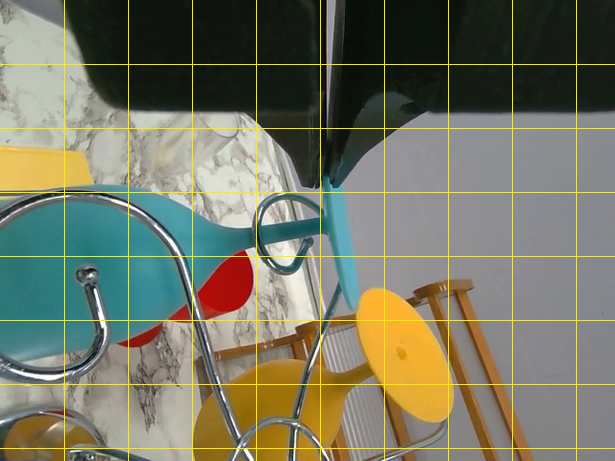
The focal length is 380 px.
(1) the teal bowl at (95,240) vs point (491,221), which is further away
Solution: point (491,221)
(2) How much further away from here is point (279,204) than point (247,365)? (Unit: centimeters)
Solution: 22 cm
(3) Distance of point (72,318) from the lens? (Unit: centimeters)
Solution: 13 cm
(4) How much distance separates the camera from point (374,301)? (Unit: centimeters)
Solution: 21 cm
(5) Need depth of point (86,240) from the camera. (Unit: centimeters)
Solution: 13 cm
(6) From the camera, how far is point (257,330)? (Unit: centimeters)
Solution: 57 cm
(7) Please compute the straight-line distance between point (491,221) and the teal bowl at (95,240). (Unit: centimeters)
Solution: 55 cm
